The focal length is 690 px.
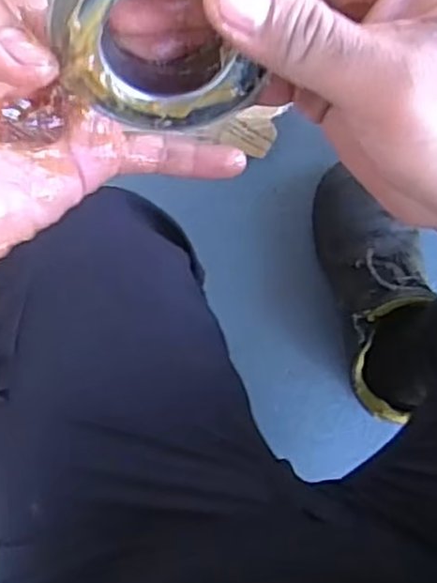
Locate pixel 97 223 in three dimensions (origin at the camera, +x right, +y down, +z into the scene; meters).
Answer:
(-0.095, -0.054, 0.537)

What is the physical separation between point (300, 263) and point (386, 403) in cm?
18.1

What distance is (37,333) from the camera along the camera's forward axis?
505mm

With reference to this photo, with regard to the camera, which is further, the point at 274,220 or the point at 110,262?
the point at 274,220

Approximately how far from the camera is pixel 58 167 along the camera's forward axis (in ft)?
0.884

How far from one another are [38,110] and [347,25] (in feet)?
0.378

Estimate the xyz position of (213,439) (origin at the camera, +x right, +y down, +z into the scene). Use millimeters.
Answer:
(-4, 104, 496)

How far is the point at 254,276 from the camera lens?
79.8cm

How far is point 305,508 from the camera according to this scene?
447mm

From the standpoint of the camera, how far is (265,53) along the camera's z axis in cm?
19.1

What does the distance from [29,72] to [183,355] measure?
1.098ft

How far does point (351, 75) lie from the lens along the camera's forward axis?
0.613 ft

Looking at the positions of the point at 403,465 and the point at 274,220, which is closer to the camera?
the point at 403,465

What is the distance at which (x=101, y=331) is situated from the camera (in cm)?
50.5

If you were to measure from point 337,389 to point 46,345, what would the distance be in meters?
0.399

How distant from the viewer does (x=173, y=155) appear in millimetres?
299

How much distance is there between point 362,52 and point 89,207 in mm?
386

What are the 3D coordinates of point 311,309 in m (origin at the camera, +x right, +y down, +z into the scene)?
(0.107, 0.019, 0.788)

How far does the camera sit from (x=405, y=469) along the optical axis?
1.474ft

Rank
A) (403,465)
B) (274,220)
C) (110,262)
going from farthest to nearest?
(274,220)
(110,262)
(403,465)

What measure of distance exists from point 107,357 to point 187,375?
0.060 m

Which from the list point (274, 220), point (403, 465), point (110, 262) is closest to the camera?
point (403, 465)
